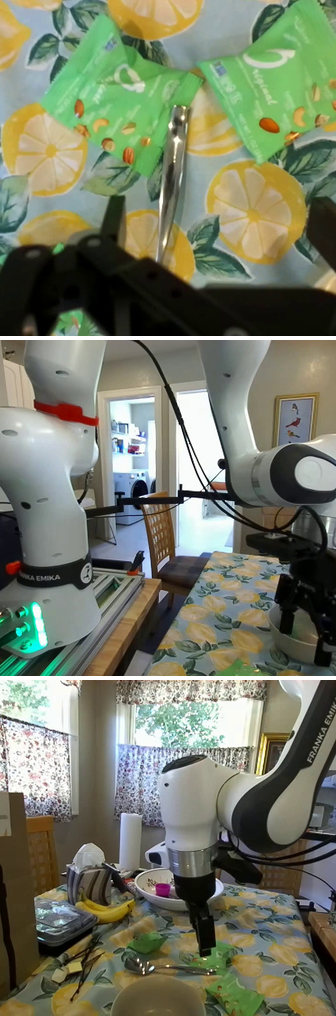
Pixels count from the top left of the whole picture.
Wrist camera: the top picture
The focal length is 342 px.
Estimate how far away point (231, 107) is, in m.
0.244
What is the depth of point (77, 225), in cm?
29.3
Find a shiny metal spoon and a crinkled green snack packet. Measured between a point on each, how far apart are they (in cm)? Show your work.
Shiny metal spoon: at (171, 181), depth ≈ 27.3 cm
Crinkled green snack packet: at (117, 103), depth ≈ 25.5 cm
Offset in the image plane ≈ 7.2 cm
Depth offset = 27.3 - 25.5 = 1.8 cm
Straight-line distance = sqrt(offset in the image plane^2 + depth offset^2) = sqrt(7.2^2 + 1.8^2) = 7.4 cm
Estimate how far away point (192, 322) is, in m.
0.073
